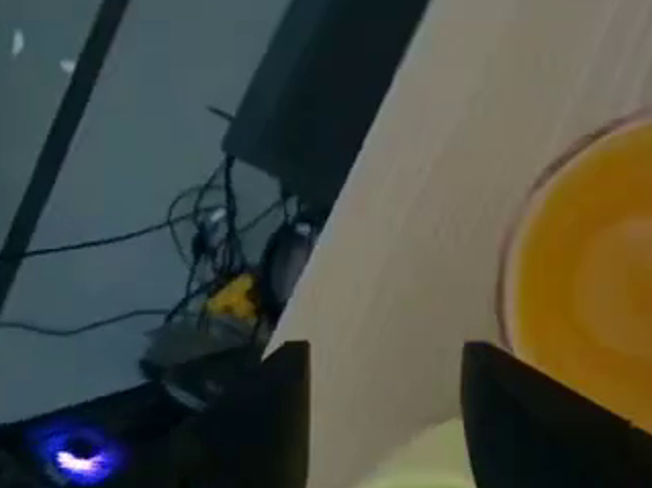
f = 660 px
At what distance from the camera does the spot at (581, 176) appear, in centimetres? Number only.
15
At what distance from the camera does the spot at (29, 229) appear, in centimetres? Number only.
163
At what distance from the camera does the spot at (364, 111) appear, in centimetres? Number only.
79
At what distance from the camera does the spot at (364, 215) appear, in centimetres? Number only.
27
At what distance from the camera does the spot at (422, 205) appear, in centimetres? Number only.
26
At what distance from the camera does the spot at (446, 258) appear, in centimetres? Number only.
26
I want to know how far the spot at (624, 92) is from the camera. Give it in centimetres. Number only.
24
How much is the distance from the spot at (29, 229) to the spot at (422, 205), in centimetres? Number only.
157
